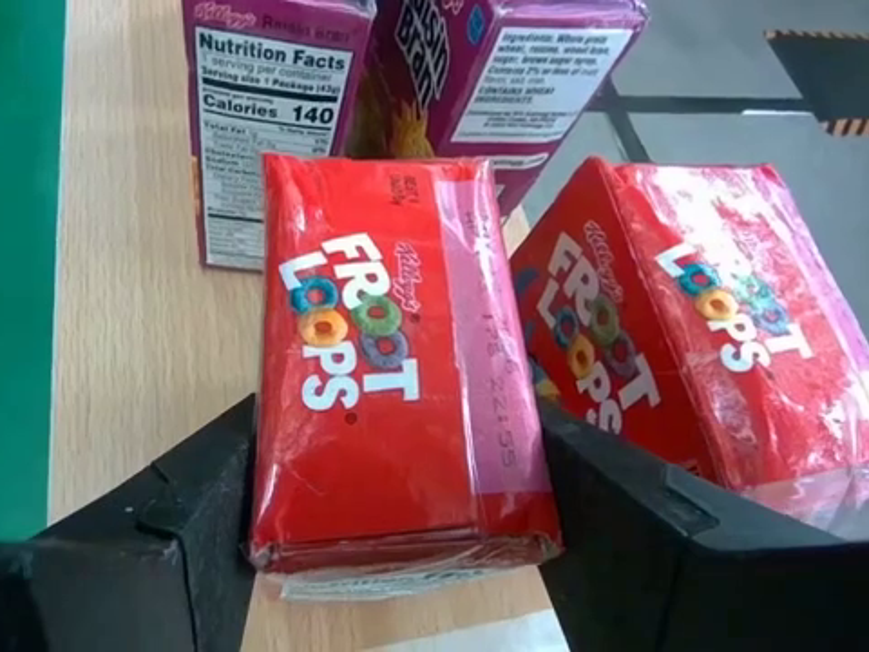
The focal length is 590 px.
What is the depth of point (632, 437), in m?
0.11
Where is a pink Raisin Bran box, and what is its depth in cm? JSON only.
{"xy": [272, 47], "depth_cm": 13.4}
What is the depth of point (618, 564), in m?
0.07
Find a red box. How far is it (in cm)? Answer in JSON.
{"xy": [401, 486], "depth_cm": 8.3}
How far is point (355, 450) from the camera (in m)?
0.08
